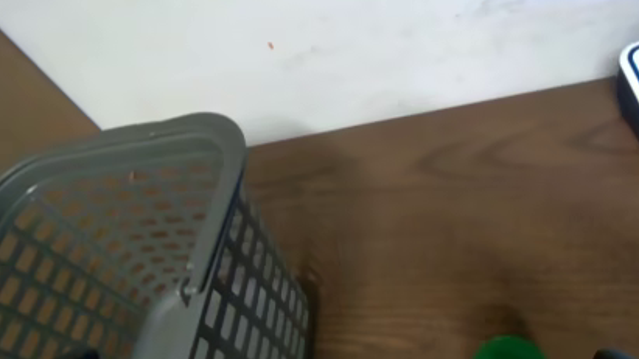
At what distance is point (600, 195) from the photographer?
0.55 m

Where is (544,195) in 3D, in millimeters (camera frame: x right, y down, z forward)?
(265, 19, 581)

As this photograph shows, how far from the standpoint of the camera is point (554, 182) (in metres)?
0.59

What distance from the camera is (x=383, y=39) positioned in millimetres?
656

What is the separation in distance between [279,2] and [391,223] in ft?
1.01

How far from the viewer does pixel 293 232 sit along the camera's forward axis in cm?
69.2

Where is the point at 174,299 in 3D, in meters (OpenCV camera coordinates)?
(-0.185, 0.154, 0.651)

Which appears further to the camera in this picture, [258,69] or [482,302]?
[258,69]

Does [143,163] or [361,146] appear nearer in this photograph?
[143,163]

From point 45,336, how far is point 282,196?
1.132ft

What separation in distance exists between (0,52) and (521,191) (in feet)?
2.36

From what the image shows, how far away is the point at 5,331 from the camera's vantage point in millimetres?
485

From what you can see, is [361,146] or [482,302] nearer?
[482,302]

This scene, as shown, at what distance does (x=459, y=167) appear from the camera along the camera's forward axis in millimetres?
654

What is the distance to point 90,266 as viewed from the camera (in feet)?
1.89

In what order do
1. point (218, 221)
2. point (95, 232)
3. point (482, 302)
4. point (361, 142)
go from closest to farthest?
point (218, 221)
point (482, 302)
point (95, 232)
point (361, 142)

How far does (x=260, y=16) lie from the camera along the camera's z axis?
2.147ft

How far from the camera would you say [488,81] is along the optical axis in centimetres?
68.7

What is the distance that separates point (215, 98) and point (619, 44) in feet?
1.82

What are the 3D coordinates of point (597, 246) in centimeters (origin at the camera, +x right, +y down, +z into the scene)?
(29.6, 7.1, 52.0)

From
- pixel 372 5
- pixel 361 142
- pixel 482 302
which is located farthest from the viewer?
pixel 361 142

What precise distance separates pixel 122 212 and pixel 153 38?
27.7 cm

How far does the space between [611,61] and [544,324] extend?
36.2 centimetres
